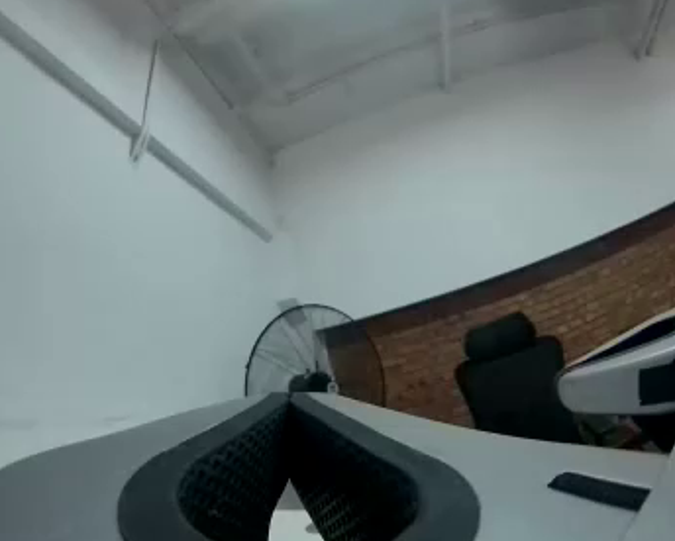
- Point (x=177, y=259) — depth? (Unit: metres)
- 1.12m
- How far back from the lens is point (x=487, y=104)? (Unit: metres)
- 2.20m
- I'm trying to figure out if point (x=354, y=351) or point (x=297, y=97) is closer to the camera. Which?
- Point (x=354, y=351)
- Find the depth of point (x=426, y=222). (Unit: metres)
- 2.10m
- Say which is more distant from the camera: point (x=148, y=185) or point (x=203, y=93).
- Point (x=203, y=93)
- How far are point (x=177, y=259) and point (x=148, y=185) from each other? (Unit: metres)
- 0.35m
